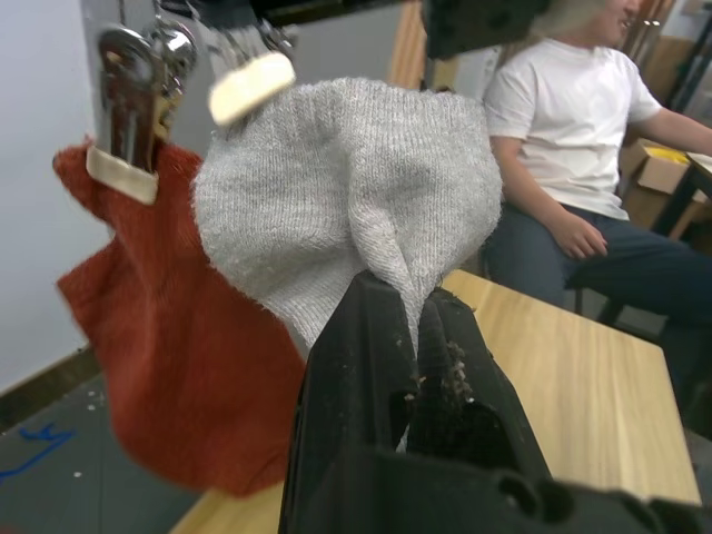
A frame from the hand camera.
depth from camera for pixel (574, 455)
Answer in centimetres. 32 centimeters.
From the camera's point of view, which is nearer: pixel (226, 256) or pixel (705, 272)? Pixel (226, 256).
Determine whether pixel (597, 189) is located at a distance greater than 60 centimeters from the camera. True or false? True.
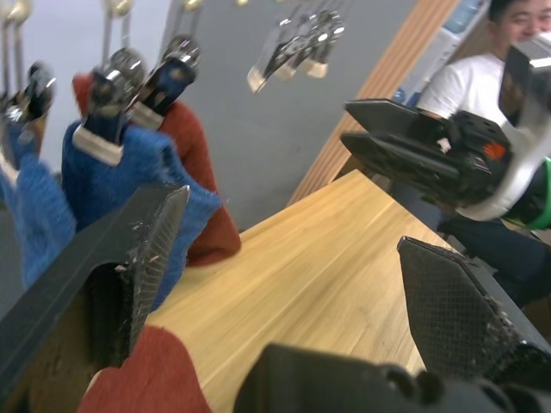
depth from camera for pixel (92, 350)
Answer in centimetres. 6 centimeters.
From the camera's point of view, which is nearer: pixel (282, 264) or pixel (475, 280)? Pixel (475, 280).
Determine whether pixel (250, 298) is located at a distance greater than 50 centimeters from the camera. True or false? False.
